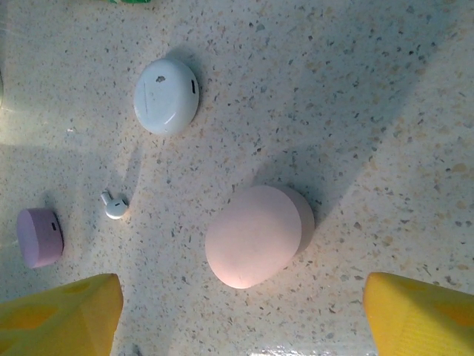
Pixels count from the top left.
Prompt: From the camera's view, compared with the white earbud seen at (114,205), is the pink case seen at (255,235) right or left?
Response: right

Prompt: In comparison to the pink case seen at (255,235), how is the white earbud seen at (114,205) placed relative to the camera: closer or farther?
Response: farther

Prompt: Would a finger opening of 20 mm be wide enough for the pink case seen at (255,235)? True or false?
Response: false

